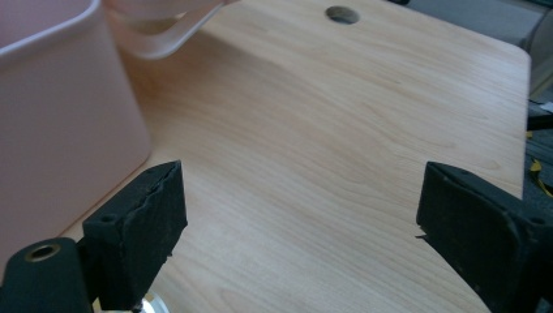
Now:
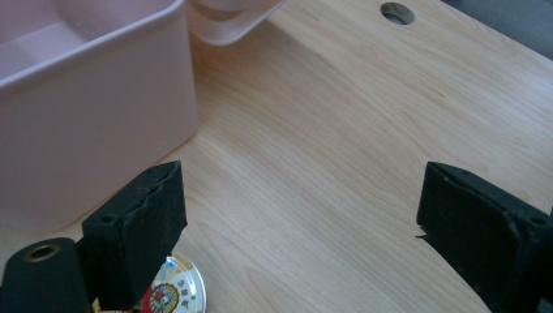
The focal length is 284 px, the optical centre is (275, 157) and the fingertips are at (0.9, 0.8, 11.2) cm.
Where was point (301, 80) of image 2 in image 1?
[256, 88]
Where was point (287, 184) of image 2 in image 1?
[253, 192]
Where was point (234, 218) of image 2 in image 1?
[200, 237]
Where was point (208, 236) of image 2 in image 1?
[173, 262]
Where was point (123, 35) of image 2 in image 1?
[32, 44]
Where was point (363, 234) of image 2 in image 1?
[340, 230]
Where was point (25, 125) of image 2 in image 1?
out of view
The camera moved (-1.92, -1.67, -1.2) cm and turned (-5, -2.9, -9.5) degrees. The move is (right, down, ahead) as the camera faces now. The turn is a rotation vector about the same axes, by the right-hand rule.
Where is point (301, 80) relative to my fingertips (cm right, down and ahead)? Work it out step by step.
Same point in image 1: (256, 88)
Lens distortion: small
Without the rotation = (256, 88) rotated by (5, 2.9, 9.5) degrees = (284, 60)
Shift in y = 60 − 80 = -20 px
Pixels from centre = 60 − 157 = -97 px
Depth = (focal length × move down − pixels from centre × move ahead) ÷ shift = (284 × (-1.67) − (-97) × (-1.2)) ÷ (-20) = (-474.28 − 116.4) ÷ (-20) = -590.68 ÷ (-20) = 29.5 cm
Right of the camera = (x − centre x) × depth ÷ focal length = (301 − 275) × 29.5 ÷ 284 = 2.7 cm
Down from the camera = (y − centre y) × depth ÷ focal length = (80 − 157) × 29.5 ÷ 284 = -8.0 cm
Offset = (right, down, depth) − fingertips = (2.7, -8.0, 29.5) − (0.9, 0.8, 11.2) = (1.8, -8.8, 18.3) cm
Between the fingers? no
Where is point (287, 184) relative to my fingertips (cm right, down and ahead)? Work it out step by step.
Same point in image 1: (253, 192)
Lens distortion: small
Without the rotation = (253, 192) rotated by (5, 2.9, 9.5) degrees = (264, 164)
Shift in x = 264 − 287 = -23 px
Pixels from centre = 264 − 275 = -11 px
Depth = (focal length × move right − pixels from centre × move ahead) ÷ shift = (284 × (-1.92) − (-11) × (-1.2)) ÷ (-23) = (-545.28 − 13.2) ÷ (-23) = -558.48 ÷ (-23) = 24.3 cm
Right of the camera = (x − centre x) × depth ÷ focal length = (287 − 275) × 24.3 ÷ 284 = 1.0 cm
Down from the camera = (y − centre y) × depth ÷ focal length = (184 − 157) × 24.3 ÷ 284 = 2.3 cm
Offset = (right, down, depth) − fingertips = (1.0, 2.3, 24.3) − (0.9, 0.8, 11.2) = (0.1, 1.5, 13.1) cm
Between the fingers? no
